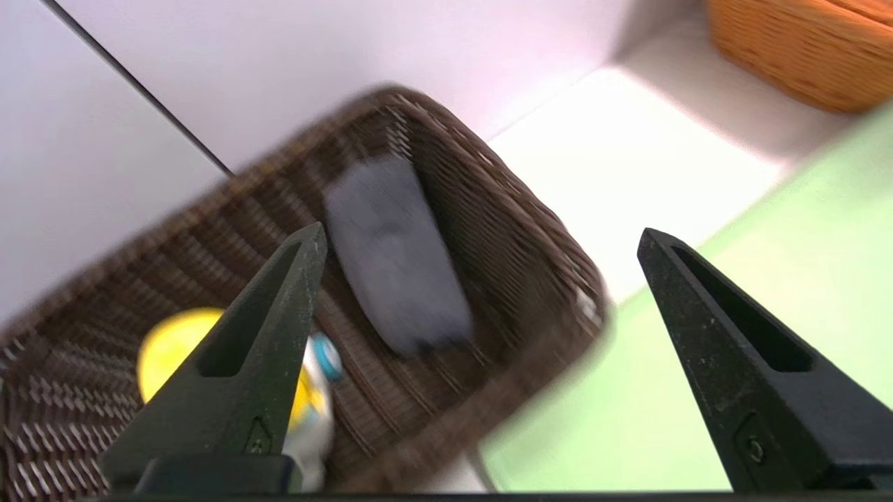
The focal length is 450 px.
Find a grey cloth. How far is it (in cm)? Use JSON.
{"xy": [388, 246], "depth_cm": 25.2}
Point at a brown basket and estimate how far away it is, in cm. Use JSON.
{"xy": [420, 405], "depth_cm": 27.5}
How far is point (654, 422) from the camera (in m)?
0.246
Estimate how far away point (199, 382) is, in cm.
7.3
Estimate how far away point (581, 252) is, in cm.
19.5
